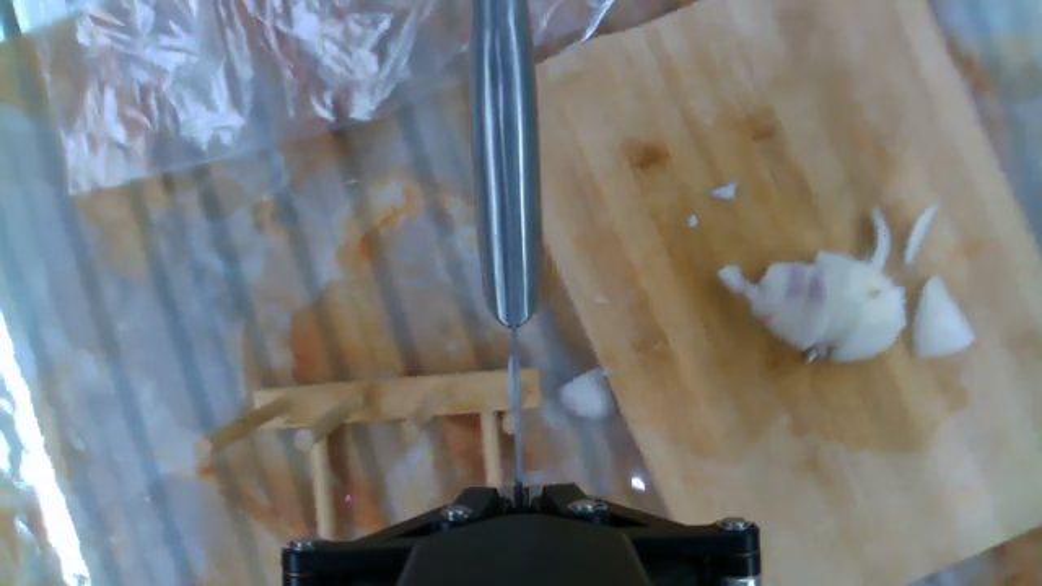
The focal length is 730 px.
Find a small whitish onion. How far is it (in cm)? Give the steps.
Position in the image: (941, 332)
Edge pixels: (919, 300), (952, 354)
Size in the image = √((952 − 919)² + (354 − 300)²) = 63 px
True size ≈ 3.4 cm
Depth = focal length × true size ÷ size in the image = 730 × 3.4 ÷ 63 = 39.4 cm
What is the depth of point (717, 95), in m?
0.39
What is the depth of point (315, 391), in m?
0.40
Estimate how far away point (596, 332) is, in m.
0.39
